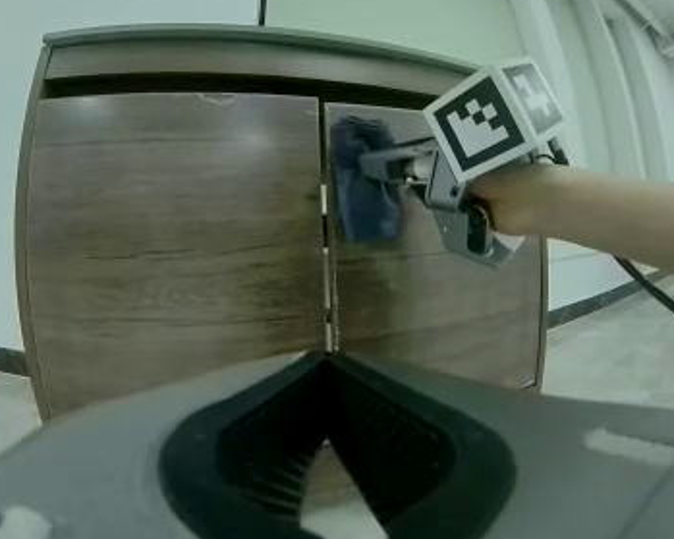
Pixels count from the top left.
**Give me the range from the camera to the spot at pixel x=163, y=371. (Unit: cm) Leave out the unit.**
29.9

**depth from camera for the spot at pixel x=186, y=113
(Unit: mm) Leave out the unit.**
271

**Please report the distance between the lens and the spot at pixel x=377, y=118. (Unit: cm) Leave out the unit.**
33.7

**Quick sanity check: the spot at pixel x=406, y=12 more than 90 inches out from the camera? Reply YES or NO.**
NO

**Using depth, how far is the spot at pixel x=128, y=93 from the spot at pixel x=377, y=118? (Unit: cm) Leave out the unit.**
31.1

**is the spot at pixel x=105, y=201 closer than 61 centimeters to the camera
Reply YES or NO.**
YES

